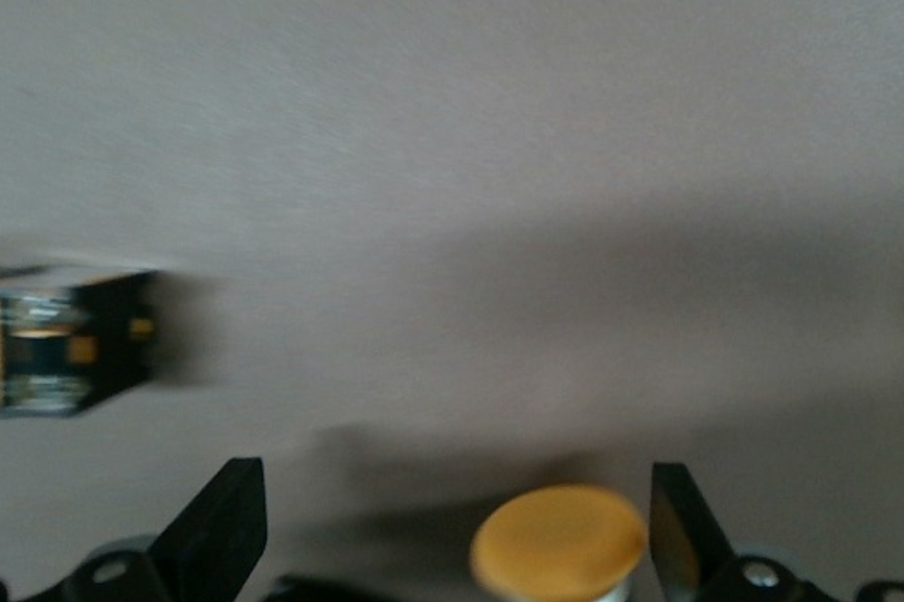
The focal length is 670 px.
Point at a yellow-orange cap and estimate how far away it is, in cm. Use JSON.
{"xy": [557, 546], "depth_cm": 15.0}
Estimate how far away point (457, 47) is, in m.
0.168
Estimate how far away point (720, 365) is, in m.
0.169
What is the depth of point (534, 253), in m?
0.170
